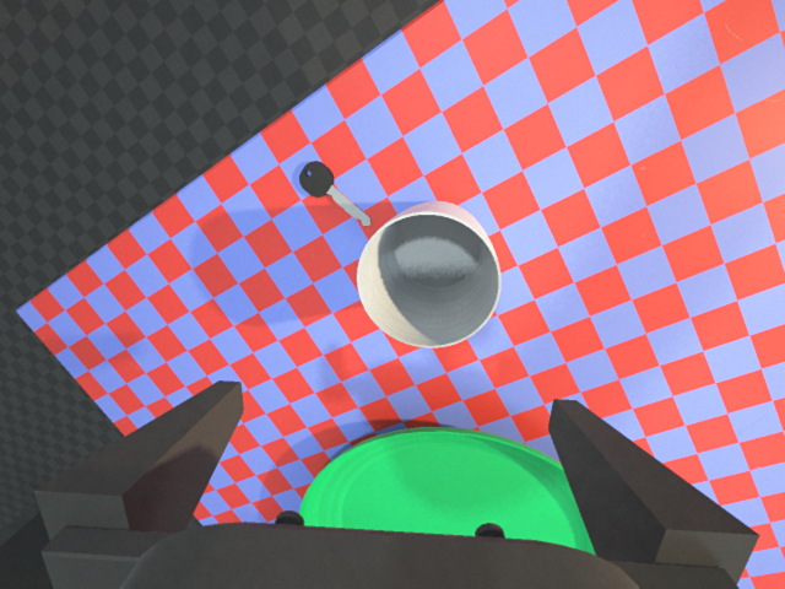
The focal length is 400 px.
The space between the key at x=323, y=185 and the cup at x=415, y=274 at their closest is 16 millimeters.
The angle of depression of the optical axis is 66 degrees.
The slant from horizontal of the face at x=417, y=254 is 0 degrees.
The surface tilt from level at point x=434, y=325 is 87 degrees.
